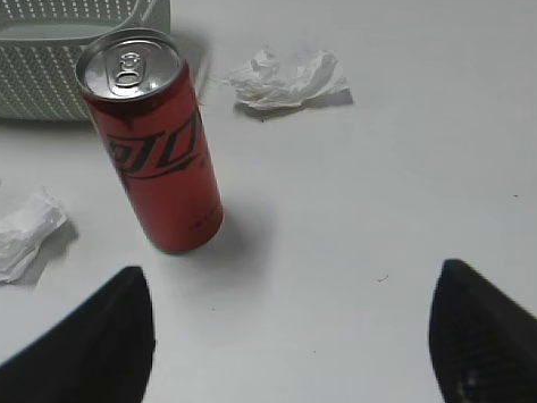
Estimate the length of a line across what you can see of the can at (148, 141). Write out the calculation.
Real size ≈ 5.3 cm
Edge pixels: (110, 156), (201, 121)
Size in pixels = √((201 - 110)² + (156 - 121)²) = 97 px
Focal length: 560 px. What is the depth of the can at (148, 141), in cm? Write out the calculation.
Distance from the camera = focal length · real size / size in pixels = 560 · 5.3 / 97 = 30.6 cm
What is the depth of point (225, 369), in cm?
33.5
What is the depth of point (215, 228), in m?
0.390
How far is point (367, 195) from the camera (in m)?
0.410
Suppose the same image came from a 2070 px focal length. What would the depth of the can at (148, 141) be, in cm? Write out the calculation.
Distance from the camera = focal length · real size / size in pixels = 2070 · 5.3 / 97 = 113.1 cm
